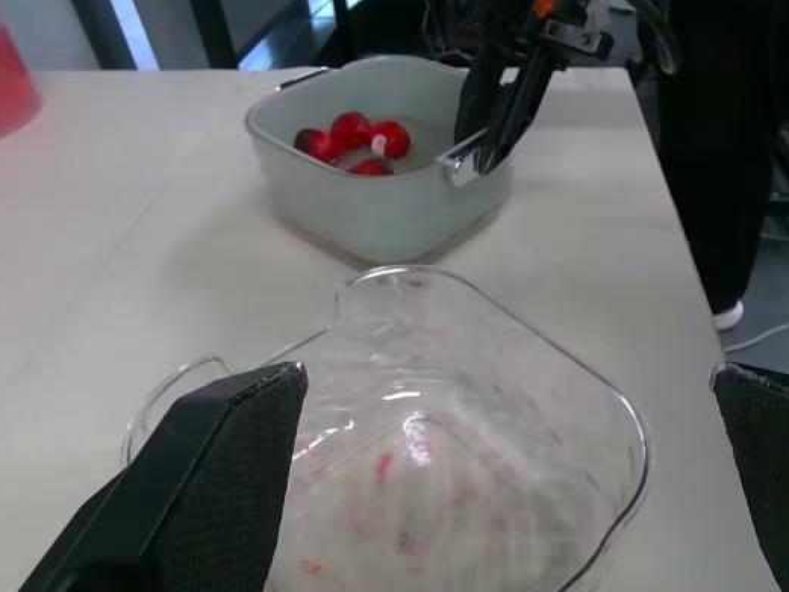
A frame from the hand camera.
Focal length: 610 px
In reality, the red cherry at (x=388, y=137) is 3 centimetres wide.
Checking the red cherry at (x=388, y=137) against the bowl at (x=470, y=474), the farther from the camera turns out to be the red cherry.
